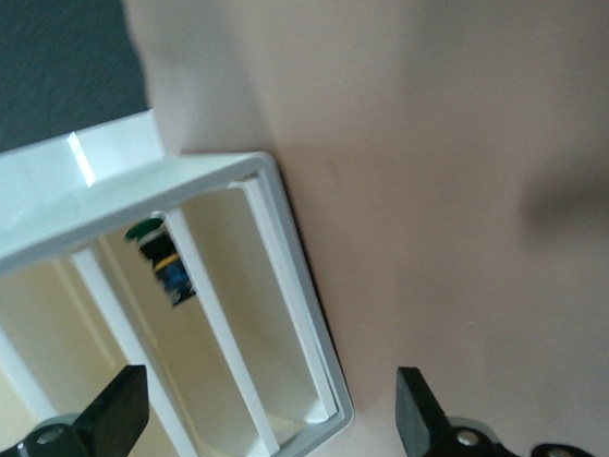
**Question:** what depth is the green-capped button located at x=159, y=256 at
A) 356 mm B) 760 mm
**Answer:** A)

**Question:** Estimate the distance between the camera and point x=413, y=240.
A) 371 mm B) 230 mm C) 970 mm D) 600 mm
**Answer:** B)

**Question:** What distance separates point x=283, y=416 from the camera?
A) 253 mm B) 438 mm
**Answer:** B)

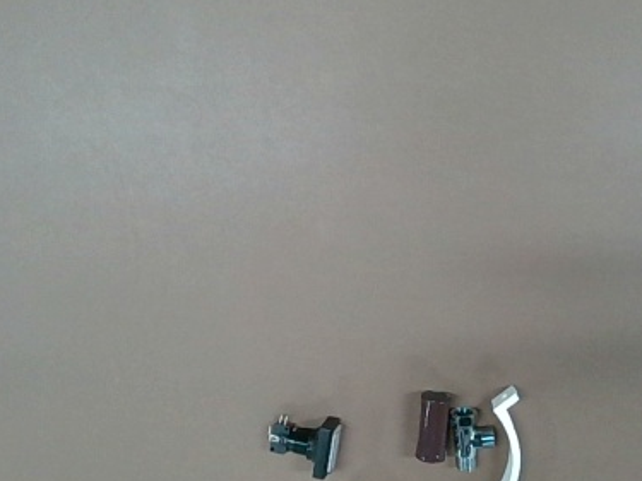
**Question:** what depth is point x=165, y=243 at
A) 912 mm B) 620 mm
**Answer:** B)

**Question:** Estimate the distance between the camera and point x=365, y=367.
A) 1276 mm B) 613 mm
**Answer:** B)

**Question:** What distance separates point x=457, y=346 from the camera?
A) 369 mm B) 603 mm
**Answer:** B)

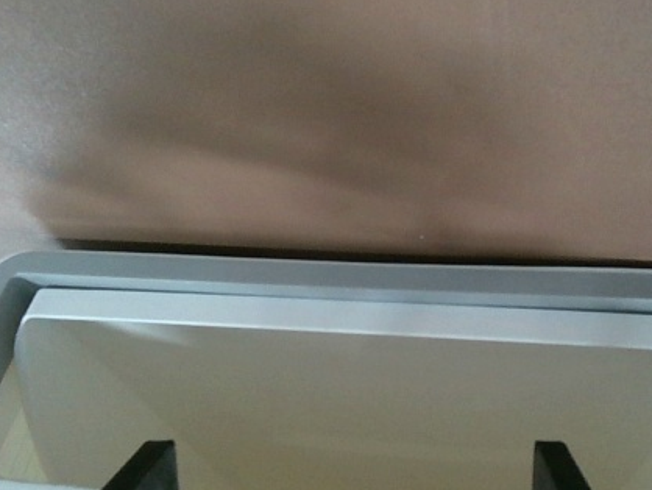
**Question:** what depth is point x=404, y=250 at
A) 450 mm B) 211 mm
**Answer:** B)

**Question:** Estimate the distance between the camera and point x=437, y=211.
A) 387 mm B) 1607 mm C) 190 mm D) 789 mm
**Answer:** C)

**Question:** What distance separates point x=445, y=361 from the camera?
A) 212 mm B) 58 mm C) 137 mm D) 89 mm
**Answer:** A)

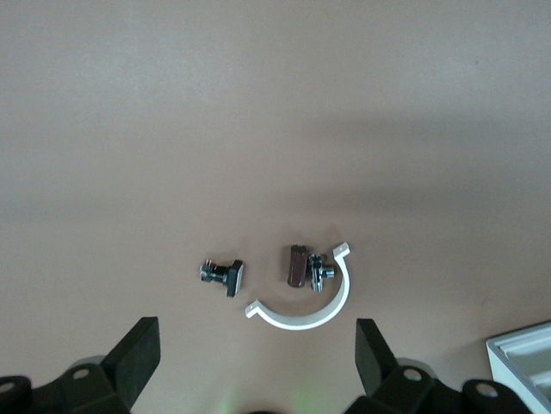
**Question:** what depth is point x=336, y=329 at
A) 336 mm B) 1007 mm C) 582 mm D) 194 mm
**Answer:** C)

**Question:** Estimate the distance between the camera and the white clip located at x=317, y=320.
A) 274 mm B) 1115 mm C) 2250 mm D) 553 mm
**Answer:** D)

**Question:** What distance separates point x=171, y=166 from the camera?
A) 479 mm B) 243 mm C) 944 mm
**Answer:** A)

